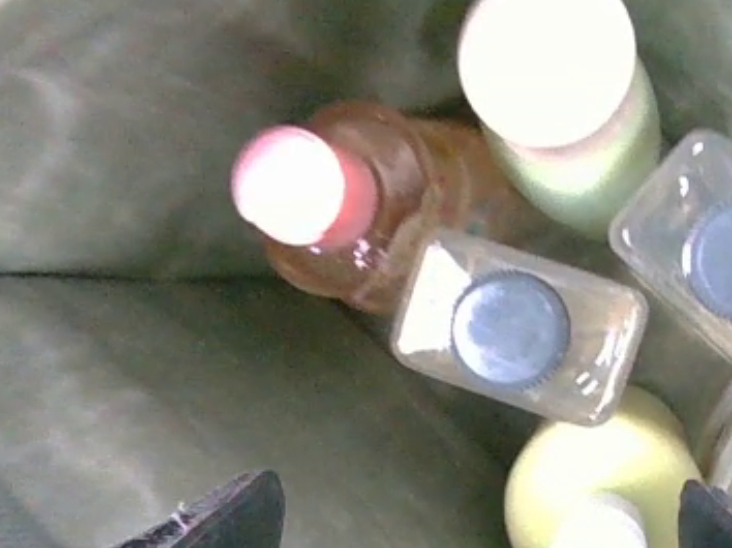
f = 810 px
How far away does the pink cap at pixel <302, 189> sit from the point where this was shot? Round it. Answer: 21 centimeters.
the pink cap at pixel <302, 189> how wide
Round it. Answer: 4 centimeters.
What distance separates the white cap at pixel <600, 546> from the camera? Round it. Answer: 25 centimeters.
